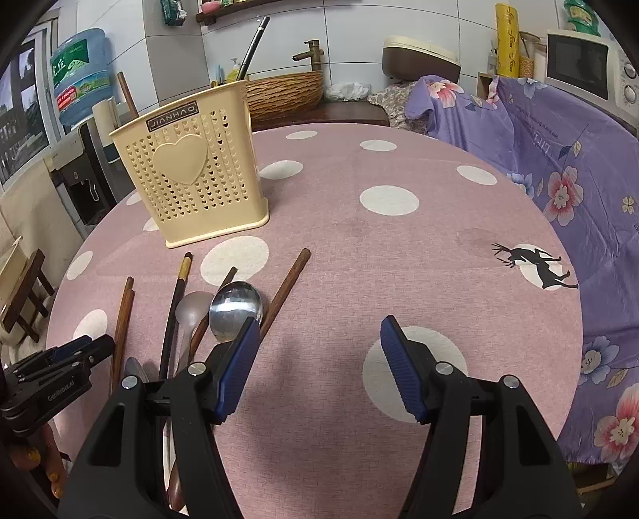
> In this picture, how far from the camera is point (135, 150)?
around 6.6 inches
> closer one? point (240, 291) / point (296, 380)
point (296, 380)
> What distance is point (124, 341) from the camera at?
around 6.5 inches
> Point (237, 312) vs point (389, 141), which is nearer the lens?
point (237, 312)
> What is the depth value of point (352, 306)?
around 7.1 inches
